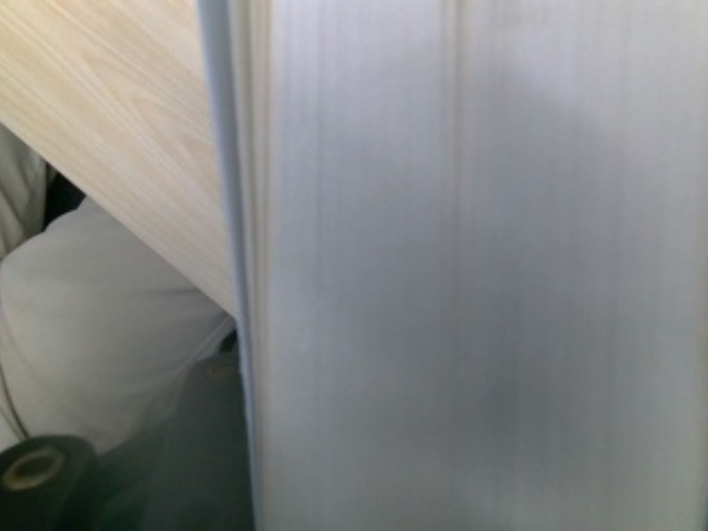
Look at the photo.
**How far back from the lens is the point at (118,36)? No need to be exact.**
30 cm.

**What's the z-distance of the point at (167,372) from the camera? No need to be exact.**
42 cm.

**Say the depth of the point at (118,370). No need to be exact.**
40 cm.

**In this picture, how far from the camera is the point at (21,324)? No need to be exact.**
40 cm.

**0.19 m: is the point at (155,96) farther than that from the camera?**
Yes.

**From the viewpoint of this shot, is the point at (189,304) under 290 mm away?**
No.

